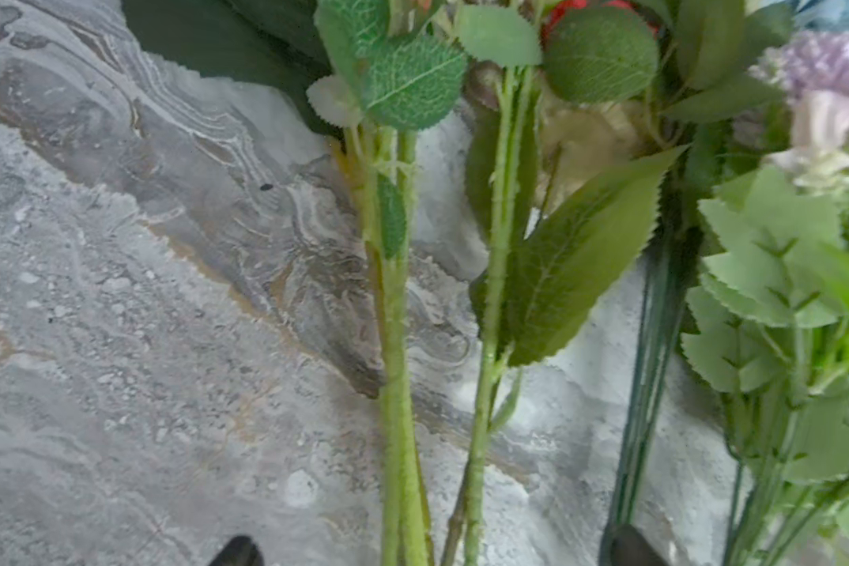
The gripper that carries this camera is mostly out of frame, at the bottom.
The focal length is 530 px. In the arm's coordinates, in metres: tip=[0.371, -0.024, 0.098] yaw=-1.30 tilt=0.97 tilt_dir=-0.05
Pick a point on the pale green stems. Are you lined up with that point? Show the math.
Pale green stems: pixel (399, 421)
Spot straight below the gripper: (309, 545)
Error right in the image ≈ 0.018 m
Error up in the image ≈ 0.031 m
Image right, in the arm's axes = (cos(yaw), sin(yaw)) = (cos(-1.30), sin(-1.30)) = (0.267, -0.964)
Image up, in the arm's axes = (-sin(yaw), cos(yaw)) = (0.964, 0.267)
Move = error right × image right + error up × image up = 0.018 × (0.267, -0.964) + 0.031 × (0.964, 0.267) = (0.035, -0.009) m
Goal = tip + move = (0.371, -0.024) + (0.035, -0.009) = (0.406, -0.033) m
Distance to move = √(0.035² + (-0.009)²) = 0.036 m
Lined up (within 0.02 m)? 0.036 ≥ 0.02, so no
